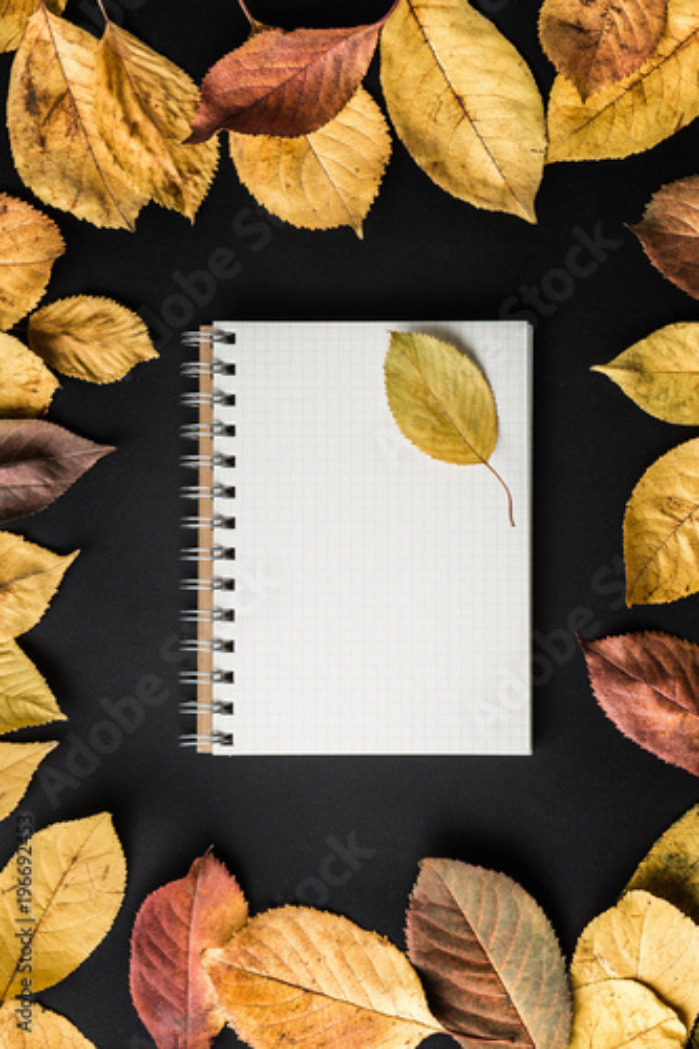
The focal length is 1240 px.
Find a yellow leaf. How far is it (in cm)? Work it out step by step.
Position in the image: (64, 126)
Edges: (32, 17), (97, 225)
Span in the image = sqrt((97 - 32)**2 + (225 - 17)**2) = 218 px
Actual span ~ 7.3 cm
Depth = focal length * actual span / span in the image = 1240 * 7.3 / 218 = 41.5 cm
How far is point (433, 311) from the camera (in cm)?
42.5
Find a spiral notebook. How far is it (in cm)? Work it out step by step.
Position in the image: (351, 552)
Edges: (309, 326), (393, 754)
Span in the image = sqrt((393 - 309)**2 + (754 - 326)**2) = 436 px
Actual span ~ 15.0 cm
Depth = focal length * actual span / span in the image = 1240 * 15.0 / 436 = 42.7 cm
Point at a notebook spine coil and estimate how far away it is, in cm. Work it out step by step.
Position in the image: (206, 542)
Edges: (206, 328), (206, 752)
Span in the image = 752 - 328 = 424 px
Actual span ~ 14.6 cm
Depth = focal length * actual span / span in the image = 1240 * 14.6 / 424 = 42.7 cm
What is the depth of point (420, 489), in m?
0.426
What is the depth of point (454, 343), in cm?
42.1
